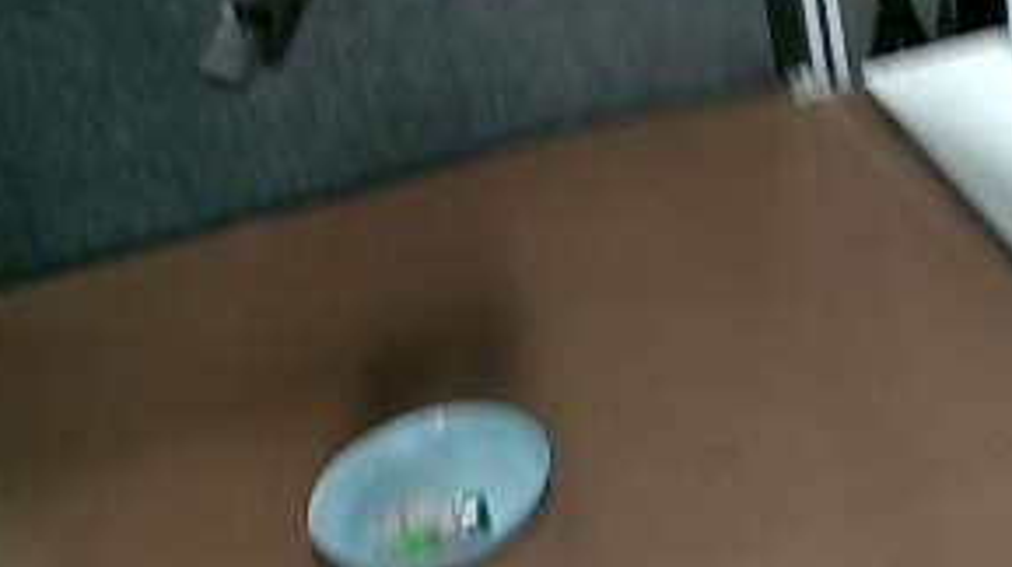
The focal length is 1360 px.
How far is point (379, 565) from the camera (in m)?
0.940
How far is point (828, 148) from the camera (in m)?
1.397
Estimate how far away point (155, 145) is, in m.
1.569
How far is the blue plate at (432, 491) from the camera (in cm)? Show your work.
Actual span ≈ 18.4 cm
Edge pixels: (312, 540), (546, 447)
Apparent span = √((546 − 312)² + (540 − 447)²) = 252 px
Distance = focal length × actual span / apparent span = 1360 × 18.4 / 252 = 99.3 cm
